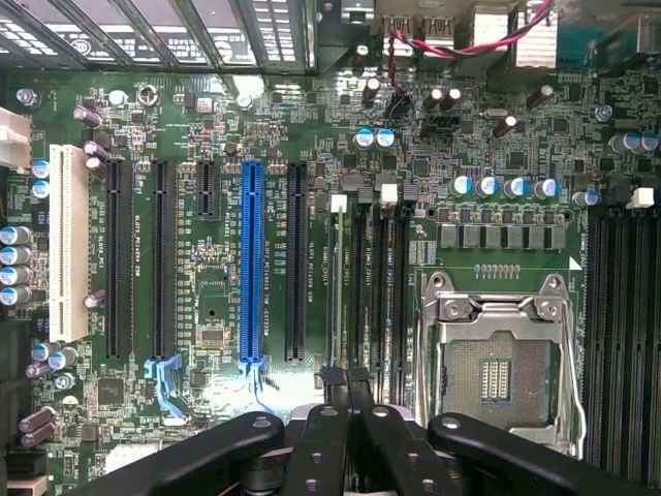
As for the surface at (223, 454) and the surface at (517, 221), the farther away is the surface at (517, 221).
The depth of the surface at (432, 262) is 0.194 m.
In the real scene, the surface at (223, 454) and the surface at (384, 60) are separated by 0.172 m, point to point.
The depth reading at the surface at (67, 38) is 0.162 m.
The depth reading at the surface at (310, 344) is 0.193 m.
